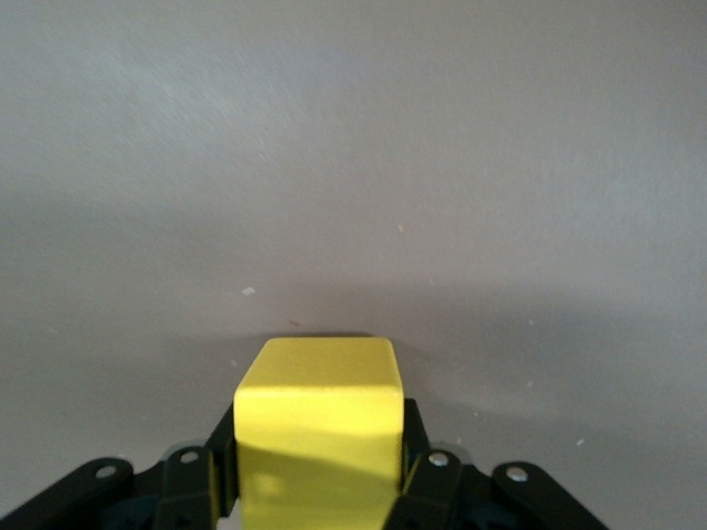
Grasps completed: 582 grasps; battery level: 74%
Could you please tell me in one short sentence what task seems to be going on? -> A gripper seems to be grasping or placing an object.
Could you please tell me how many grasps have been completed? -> 582 grasps
Please verify whether the lens is less than 30 centimeters from point column 262, row 406. Format: JSON -> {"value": true}
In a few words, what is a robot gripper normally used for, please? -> Grasping and moving objects.
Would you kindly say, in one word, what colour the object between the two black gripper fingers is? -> Yellow
What is the distance between the camera and the yellow block near column 318, row 424? Report lengths in cm. Format: JSON -> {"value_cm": 12.6}
